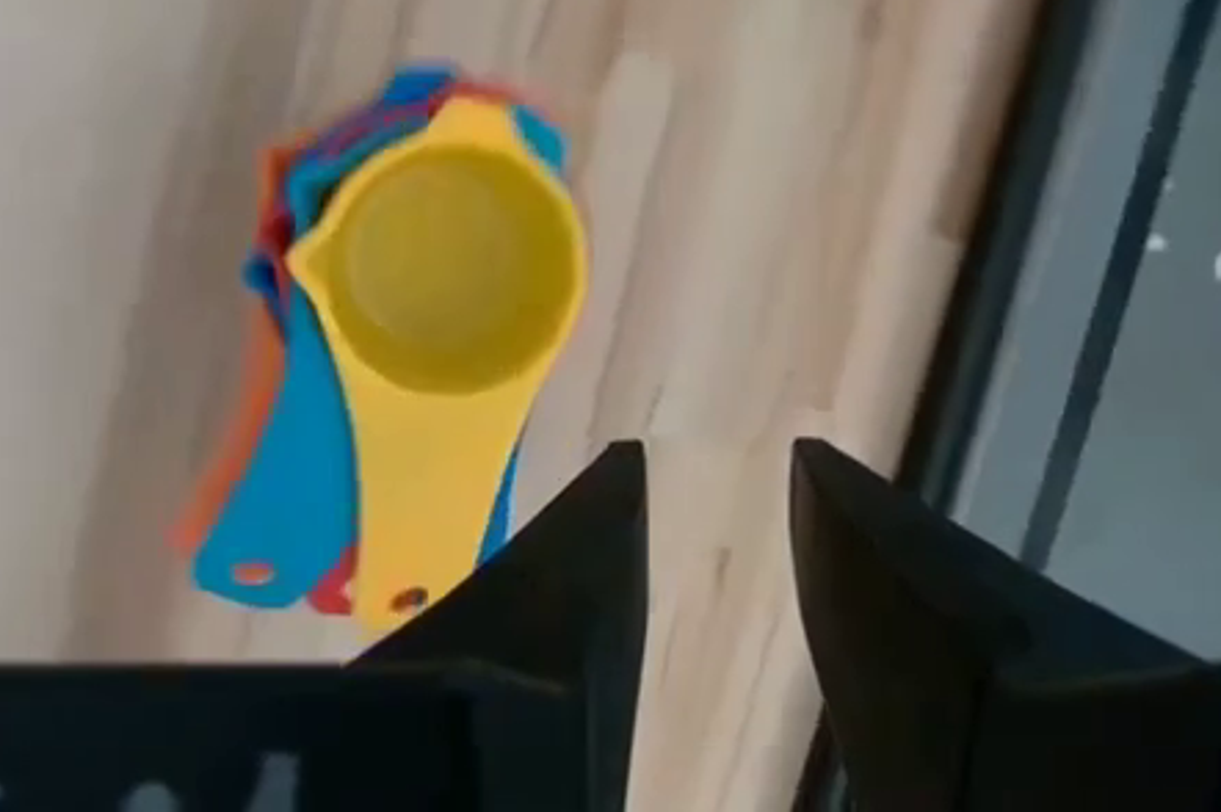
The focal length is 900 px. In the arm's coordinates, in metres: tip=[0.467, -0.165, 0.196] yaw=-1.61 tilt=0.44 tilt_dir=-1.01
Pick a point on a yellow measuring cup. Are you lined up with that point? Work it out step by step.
Yellow measuring cup: pixel (437, 263)
Spot straight below the gripper: (495, 338)
Offset right in the image ≈ -0.014 m
Offset up in the image ≈ 0.018 m
Image right, in the arm's axes = (cos(yaw), sin(yaw)) = (cos(-1.61), sin(-1.61)) = (-0.039, -0.999)
Image up, in the arm's axes = (-sin(yaw), cos(yaw)) = (0.999, -0.039)
Move = offset right × image right + offset up × image up = -0.014 × (-0.039, -0.999) + 0.018 × (0.999, -0.039) = (0.019, 0.013) m
Goal = tip + move = (0.467, -0.165) + (0.019, 0.013) = (0.486, -0.152) m
Length of the move = √(0.019² + 0.013²) = 0.023 m
Lined up (within 0.02 m)? 0.023 ≥ 0.02, so no
